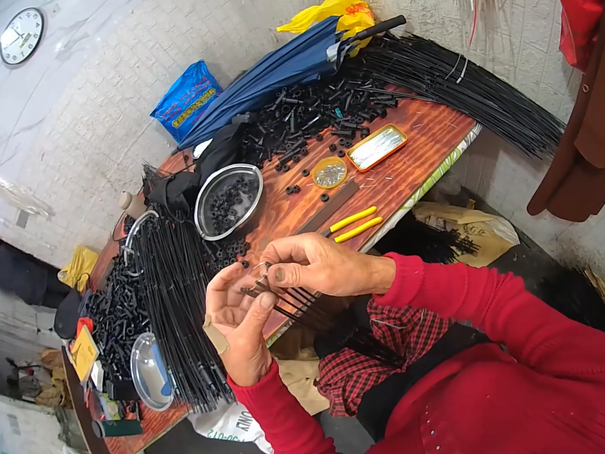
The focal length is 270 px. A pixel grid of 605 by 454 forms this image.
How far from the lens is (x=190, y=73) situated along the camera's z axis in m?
1.541

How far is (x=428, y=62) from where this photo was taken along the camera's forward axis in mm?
615

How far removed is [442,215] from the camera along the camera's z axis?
3.459 feet

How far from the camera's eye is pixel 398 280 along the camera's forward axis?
0.278 metres

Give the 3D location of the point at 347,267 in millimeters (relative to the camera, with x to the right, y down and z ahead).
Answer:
(45, 41, 265)

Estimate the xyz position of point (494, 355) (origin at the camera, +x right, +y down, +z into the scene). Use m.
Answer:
(0.340, 0.238, 0.351)

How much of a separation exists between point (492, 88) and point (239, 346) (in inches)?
33.00

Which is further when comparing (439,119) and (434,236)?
(434,236)

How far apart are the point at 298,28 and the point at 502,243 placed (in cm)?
129.3

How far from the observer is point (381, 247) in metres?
1.266

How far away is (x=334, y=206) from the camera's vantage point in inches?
23.81

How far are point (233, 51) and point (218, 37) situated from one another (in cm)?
19.3

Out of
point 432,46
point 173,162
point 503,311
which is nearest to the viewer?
point 503,311

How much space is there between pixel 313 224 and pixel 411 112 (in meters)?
0.401

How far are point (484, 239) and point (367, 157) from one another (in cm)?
88.4

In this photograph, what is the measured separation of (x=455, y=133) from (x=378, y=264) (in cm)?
48.3

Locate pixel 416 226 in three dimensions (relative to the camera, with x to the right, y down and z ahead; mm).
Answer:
(539, -2, 1190)

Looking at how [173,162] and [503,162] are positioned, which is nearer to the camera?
[503,162]

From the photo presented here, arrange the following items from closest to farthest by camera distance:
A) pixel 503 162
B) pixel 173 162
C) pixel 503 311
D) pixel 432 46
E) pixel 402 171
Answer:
pixel 503 311 → pixel 402 171 → pixel 432 46 → pixel 503 162 → pixel 173 162

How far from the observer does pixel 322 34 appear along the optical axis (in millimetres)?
676

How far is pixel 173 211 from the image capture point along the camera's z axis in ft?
2.647

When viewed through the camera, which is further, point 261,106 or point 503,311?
point 261,106

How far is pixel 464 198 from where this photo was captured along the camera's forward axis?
1.235 meters
